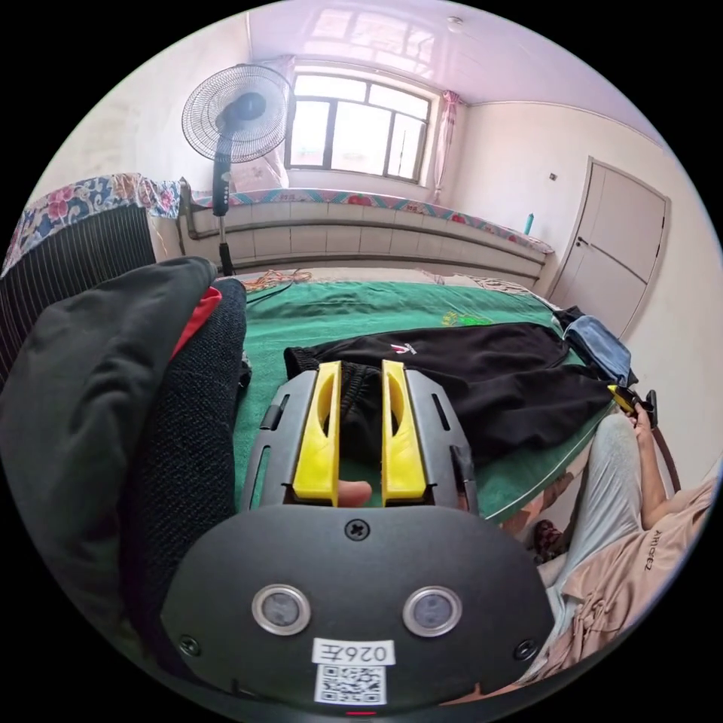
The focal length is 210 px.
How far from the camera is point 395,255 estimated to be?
164.8 centimetres

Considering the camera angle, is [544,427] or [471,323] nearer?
[544,427]

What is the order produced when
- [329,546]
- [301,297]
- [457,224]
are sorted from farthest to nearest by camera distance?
[457,224], [301,297], [329,546]

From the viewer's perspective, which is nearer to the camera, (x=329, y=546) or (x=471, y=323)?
(x=329, y=546)

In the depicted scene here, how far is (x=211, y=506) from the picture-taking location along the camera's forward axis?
0.119 m

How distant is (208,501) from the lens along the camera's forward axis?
0.120 m

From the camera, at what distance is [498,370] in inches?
22.15

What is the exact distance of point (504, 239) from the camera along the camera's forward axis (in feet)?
5.926

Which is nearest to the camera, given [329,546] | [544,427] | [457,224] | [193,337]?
[329,546]

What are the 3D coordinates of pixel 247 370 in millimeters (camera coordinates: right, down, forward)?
(-243, 7, 406)

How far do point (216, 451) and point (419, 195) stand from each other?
184.51 inches

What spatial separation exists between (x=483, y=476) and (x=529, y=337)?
71.9 cm

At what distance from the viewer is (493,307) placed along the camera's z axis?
2.968 feet

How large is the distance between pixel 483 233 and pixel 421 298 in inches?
65.82

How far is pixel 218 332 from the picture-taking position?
23.2 centimetres

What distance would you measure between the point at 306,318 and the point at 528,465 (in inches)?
28.34

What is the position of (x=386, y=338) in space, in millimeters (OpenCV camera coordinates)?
(64, -80, 583)

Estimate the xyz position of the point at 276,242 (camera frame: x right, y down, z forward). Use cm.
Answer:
(-62.0, -89.4, 129.2)

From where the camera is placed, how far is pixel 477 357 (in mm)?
587

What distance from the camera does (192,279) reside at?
0.566 feet

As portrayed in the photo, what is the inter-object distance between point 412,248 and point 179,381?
1907 mm

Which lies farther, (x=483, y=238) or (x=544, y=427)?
(x=483, y=238)

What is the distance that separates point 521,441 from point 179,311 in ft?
1.784
